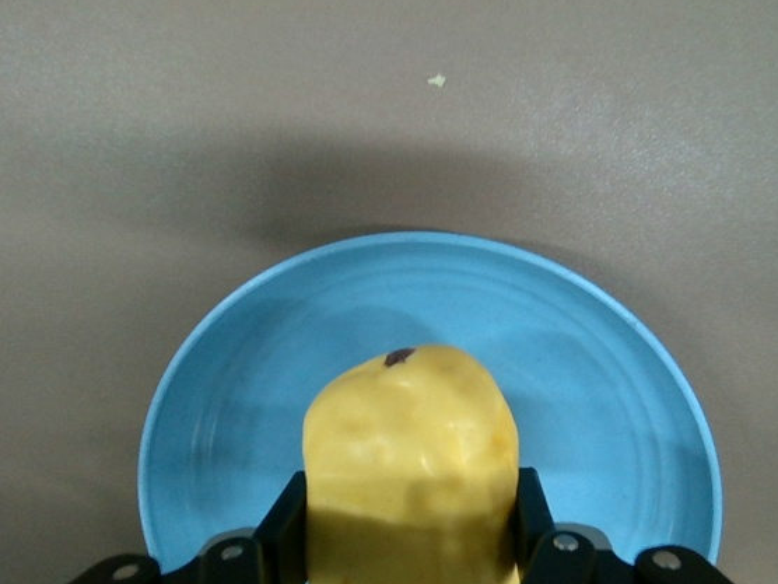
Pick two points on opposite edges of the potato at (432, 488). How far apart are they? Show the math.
Real span ~ 5.2 cm
Opposite edges: (307, 490), (517, 488)
Span in the image = sqrt((517 - 307)**2 + (490 - 488)**2) = 210 px
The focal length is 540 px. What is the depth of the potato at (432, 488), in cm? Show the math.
Distance = focal length * real span / span in the image = 540 * 5.2 / 210 = 13.4 cm
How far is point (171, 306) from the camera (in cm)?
19.4
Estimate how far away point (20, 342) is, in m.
0.20
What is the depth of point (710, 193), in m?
0.17
